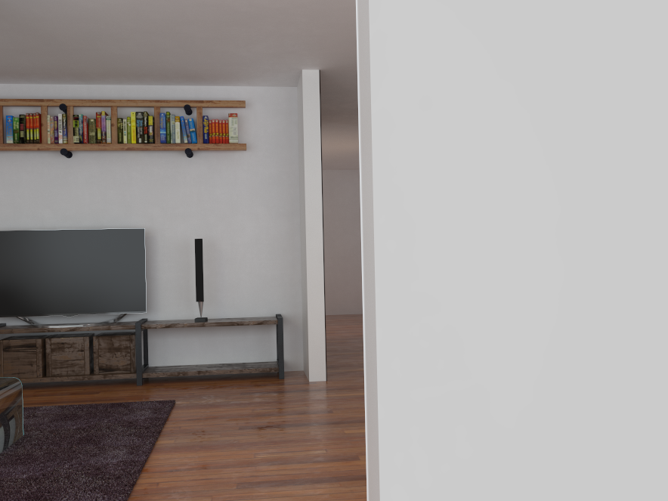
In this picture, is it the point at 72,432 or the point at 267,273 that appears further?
the point at 267,273

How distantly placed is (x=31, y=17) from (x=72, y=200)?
1.89 m

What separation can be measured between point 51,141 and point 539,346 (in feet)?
17.5

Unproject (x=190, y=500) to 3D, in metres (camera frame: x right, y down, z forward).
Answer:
(-0.60, 1.04, 2.76)

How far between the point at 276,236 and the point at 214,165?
81cm

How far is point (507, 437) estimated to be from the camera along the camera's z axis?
37.8 inches

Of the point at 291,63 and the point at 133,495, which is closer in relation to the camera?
the point at 133,495

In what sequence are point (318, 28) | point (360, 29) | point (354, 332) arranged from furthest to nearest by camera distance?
point (354, 332) > point (318, 28) > point (360, 29)

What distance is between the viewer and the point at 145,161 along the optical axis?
5.76 metres

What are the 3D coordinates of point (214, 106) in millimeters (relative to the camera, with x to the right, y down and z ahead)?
(-1015, -1216, 5690)

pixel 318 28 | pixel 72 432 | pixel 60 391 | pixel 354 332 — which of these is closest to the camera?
pixel 72 432

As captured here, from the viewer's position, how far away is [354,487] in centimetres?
287

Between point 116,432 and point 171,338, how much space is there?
6.51ft

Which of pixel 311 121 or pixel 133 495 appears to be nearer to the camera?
pixel 133 495

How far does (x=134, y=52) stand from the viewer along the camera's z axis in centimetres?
485

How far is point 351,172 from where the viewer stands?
11.6 m

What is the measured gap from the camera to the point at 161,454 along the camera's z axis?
343 cm

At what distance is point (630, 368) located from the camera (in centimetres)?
99

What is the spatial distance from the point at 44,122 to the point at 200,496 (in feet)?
12.7

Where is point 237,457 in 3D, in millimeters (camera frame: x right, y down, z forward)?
(-484, 1039, 3350)

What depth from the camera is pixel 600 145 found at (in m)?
0.98

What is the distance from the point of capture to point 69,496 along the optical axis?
2789 mm

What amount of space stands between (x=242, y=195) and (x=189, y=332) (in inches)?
50.1
